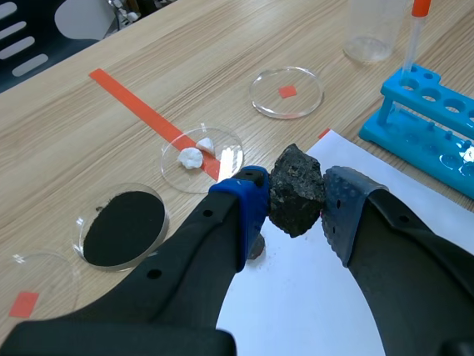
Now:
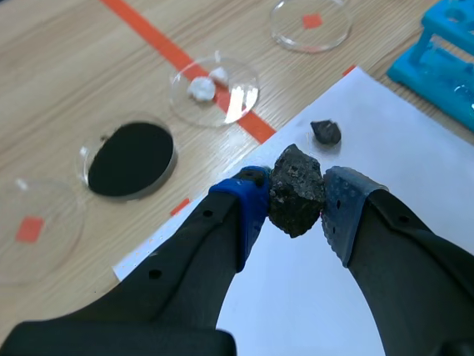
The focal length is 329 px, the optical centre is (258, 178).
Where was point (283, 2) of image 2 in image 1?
[261, 77]
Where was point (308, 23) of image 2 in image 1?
[285, 94]
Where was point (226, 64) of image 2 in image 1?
[212, 134]
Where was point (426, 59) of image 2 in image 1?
[392, 119]
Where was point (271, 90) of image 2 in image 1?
[254, 155]
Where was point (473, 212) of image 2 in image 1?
hidden
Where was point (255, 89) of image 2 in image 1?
[239, 155]
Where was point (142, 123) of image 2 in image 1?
[136, 192]
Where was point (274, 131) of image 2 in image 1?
hidden
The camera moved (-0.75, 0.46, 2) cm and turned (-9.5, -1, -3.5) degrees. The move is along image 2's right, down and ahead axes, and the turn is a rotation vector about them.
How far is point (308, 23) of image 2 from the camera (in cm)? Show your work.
In image 1: (285, 94)
Lens distortion: small
With the camera's turn undone = (285, 94) rotated by (9.5, 1, 3.5) degrees = (300, 35)
Parallax in y = 35 − 23 = 12 px
Pixels from centre = 35 − 178 = -143 px
Depth = (focal length × move down − pixels from centre × move ahead) / parallax = (329 × 0.46 − (-143) × 2) / 12 = (151.34 − (-286)) / 12 = 437.34 / 12 = 36.4 cm
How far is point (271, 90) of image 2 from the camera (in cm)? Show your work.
In image 1: (254, 155)
Lens distortion: small
With the camera's turn undone = (254, 155) rotated by (9.5, 1, 3.5) degrees = (263, 99)
Parallax in y = 99 − 90 = 9 px, too small to triangulate
Estimated depth ≈ 32.1 cm
